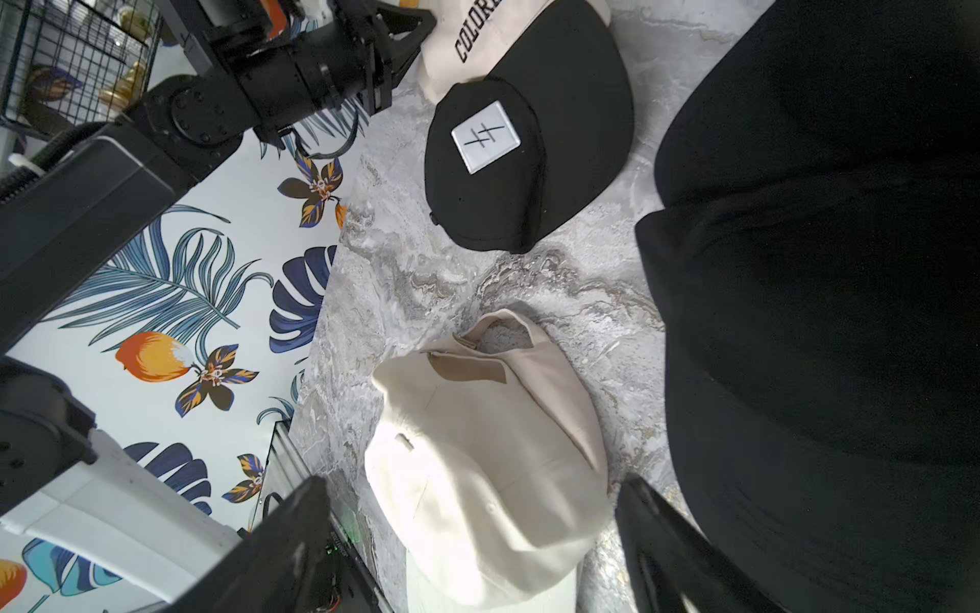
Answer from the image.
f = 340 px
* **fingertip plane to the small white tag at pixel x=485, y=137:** 27.1 centimetres
